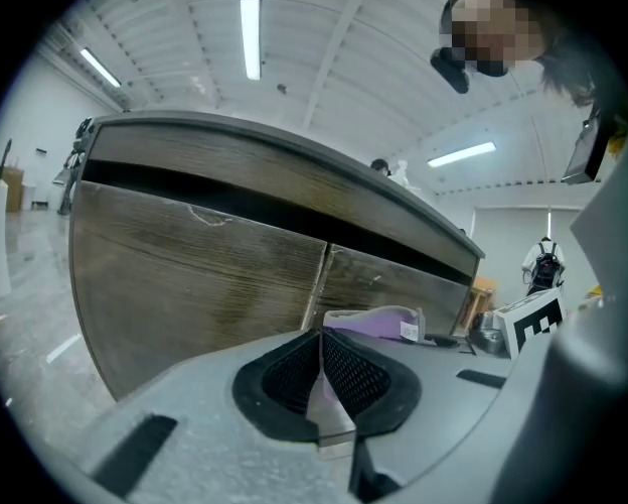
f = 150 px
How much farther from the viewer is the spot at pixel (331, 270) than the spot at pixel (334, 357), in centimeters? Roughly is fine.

By about 8 cm.

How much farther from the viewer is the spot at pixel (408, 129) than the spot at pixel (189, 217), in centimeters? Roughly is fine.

By about 171 cm.

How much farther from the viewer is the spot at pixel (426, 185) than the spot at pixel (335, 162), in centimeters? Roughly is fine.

By about 304 cm.

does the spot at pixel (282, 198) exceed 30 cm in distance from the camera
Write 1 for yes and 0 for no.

0

